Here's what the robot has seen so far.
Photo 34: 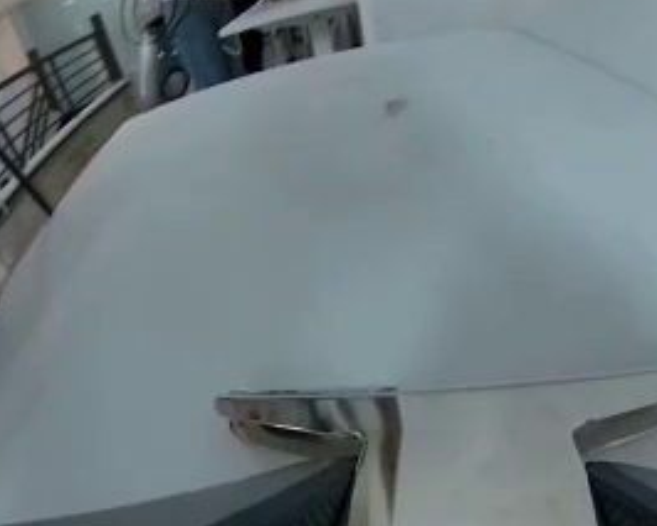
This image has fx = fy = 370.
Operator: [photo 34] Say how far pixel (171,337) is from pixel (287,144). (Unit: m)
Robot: 0.186
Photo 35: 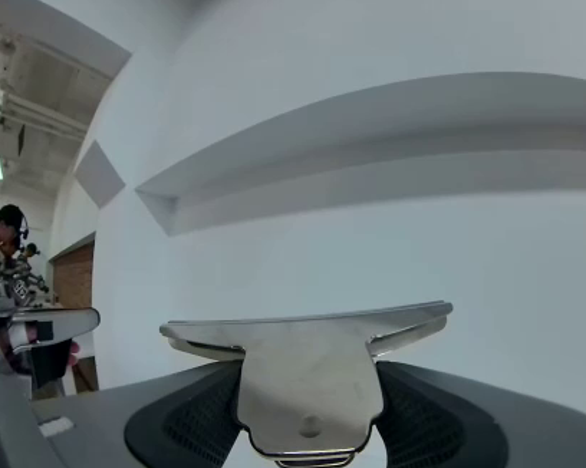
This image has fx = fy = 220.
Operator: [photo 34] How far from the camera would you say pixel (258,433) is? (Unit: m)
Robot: 0.113
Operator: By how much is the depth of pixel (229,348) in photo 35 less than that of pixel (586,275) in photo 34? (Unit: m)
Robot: 0.057
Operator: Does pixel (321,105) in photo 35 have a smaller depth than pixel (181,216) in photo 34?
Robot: no
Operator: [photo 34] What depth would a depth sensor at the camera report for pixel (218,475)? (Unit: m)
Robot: 0.137
